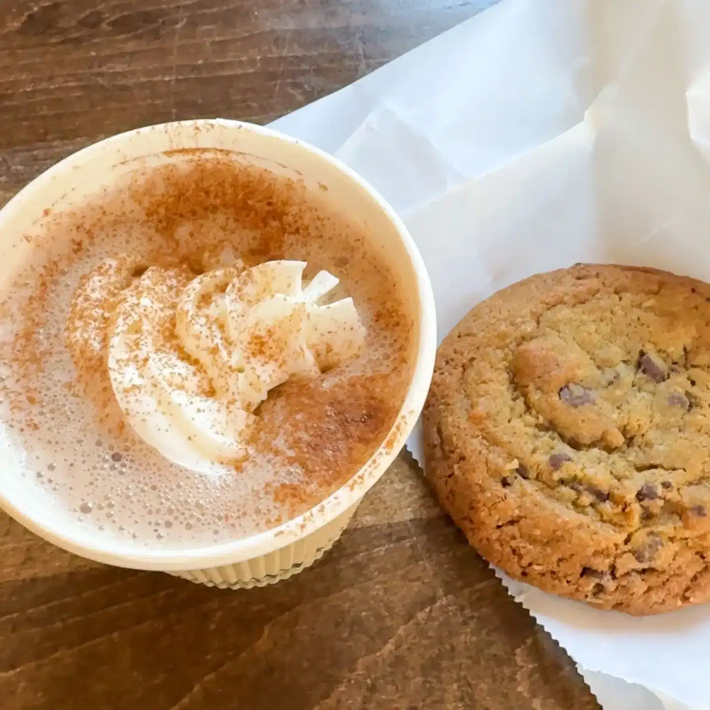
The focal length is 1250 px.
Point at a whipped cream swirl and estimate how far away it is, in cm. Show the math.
Location: (219, 350)
Edges: (115, 395), (351, 299)
Size in the image = sqrt((351 - 115)^2 + (395 - 299)^2) = 255 px
True size ≈ 5.0 cm
Distance from the camera = focal length * true size / size in the image = 1250 * 5.0 / 255 = 24.5 cm
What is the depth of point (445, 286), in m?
0.31
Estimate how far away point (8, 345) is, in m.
0.25
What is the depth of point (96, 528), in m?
0.23
